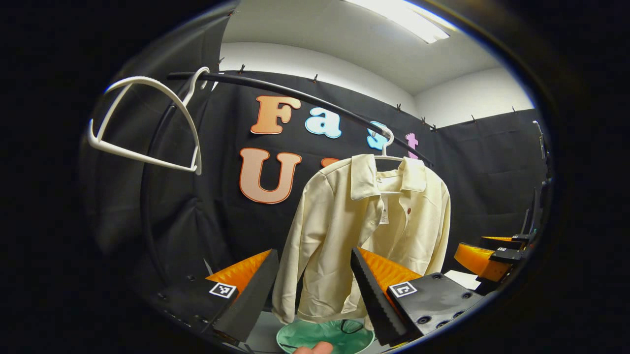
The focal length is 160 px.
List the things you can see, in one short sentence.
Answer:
I can see a garment on a hanger, an empty hanger, a rail, colourful letters, a round green item, a ceiling light and gripper fingers.
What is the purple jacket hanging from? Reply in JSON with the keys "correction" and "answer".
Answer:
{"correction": "The jacket is cream, not purple.", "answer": "It is on a white hanger on a black rail."}
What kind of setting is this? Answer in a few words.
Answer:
An indoor space with black curtains
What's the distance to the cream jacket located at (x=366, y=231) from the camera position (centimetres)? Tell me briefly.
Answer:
Somewhere near 31.2 cm.
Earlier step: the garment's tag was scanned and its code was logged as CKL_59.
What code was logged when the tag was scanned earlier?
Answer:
CKL_59
